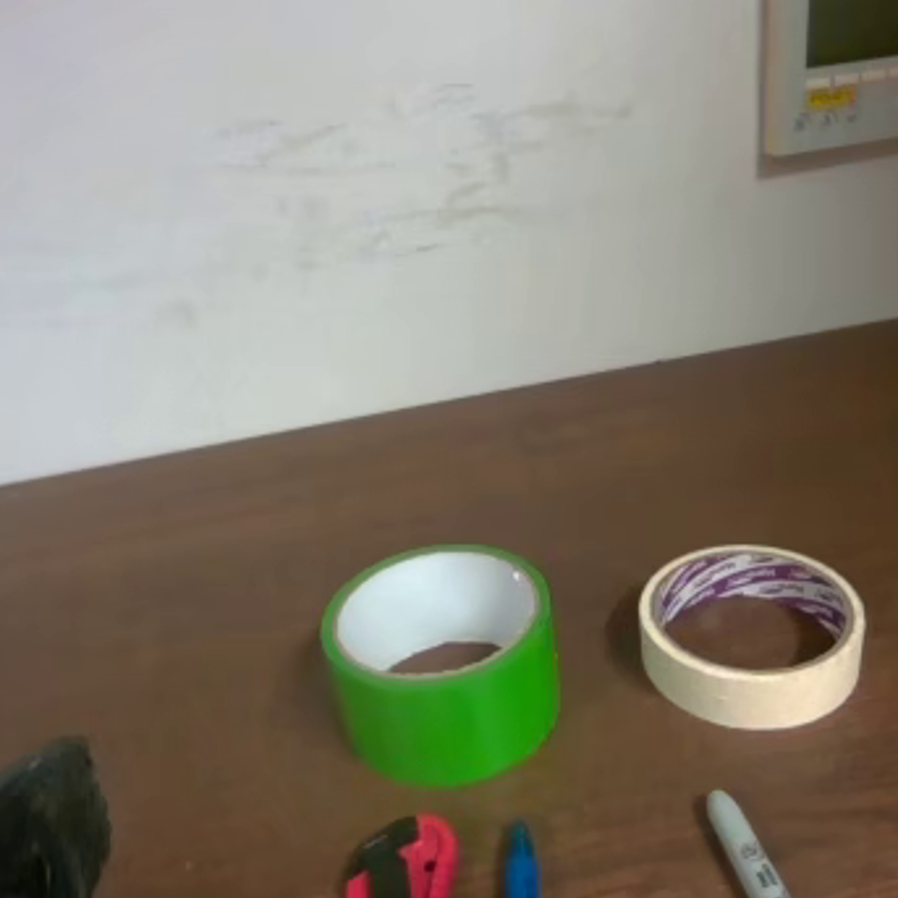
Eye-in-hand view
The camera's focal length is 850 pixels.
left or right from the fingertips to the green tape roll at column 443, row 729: left
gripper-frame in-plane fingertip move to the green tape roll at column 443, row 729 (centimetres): left 2.6; down 14.1
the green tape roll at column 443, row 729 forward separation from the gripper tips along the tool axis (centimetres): 16.7
